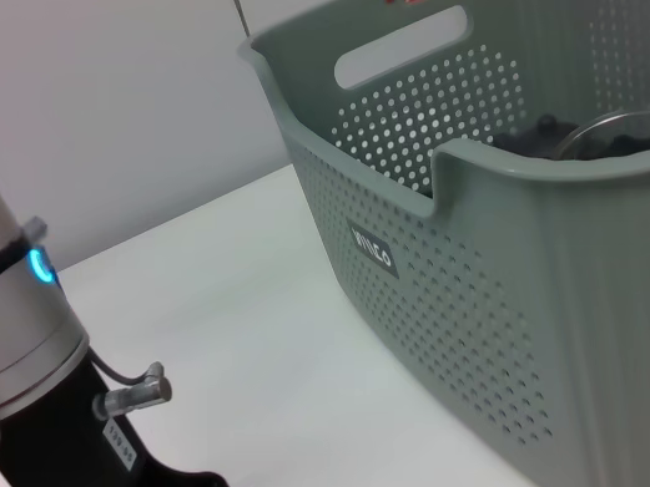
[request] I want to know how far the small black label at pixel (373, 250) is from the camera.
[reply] 39.6 centimetres.
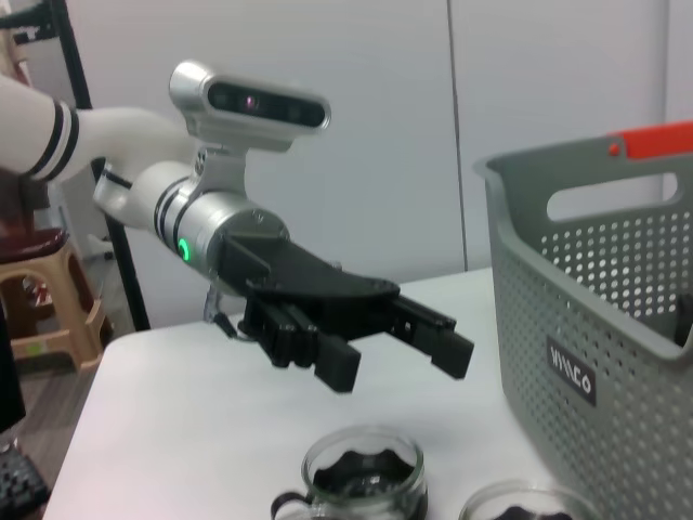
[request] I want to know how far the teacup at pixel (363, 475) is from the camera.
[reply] 42.6 centimetres.
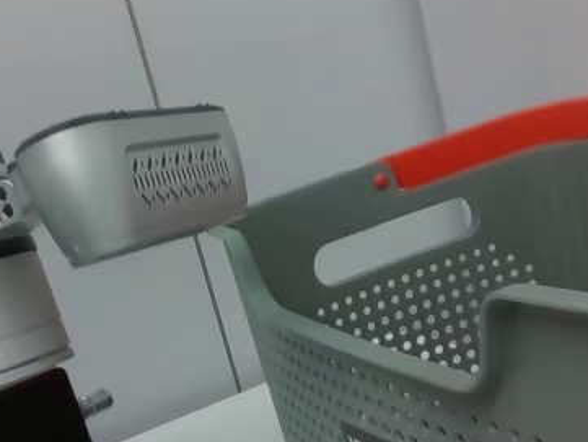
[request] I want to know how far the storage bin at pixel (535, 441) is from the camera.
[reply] 31.3 centimetres.
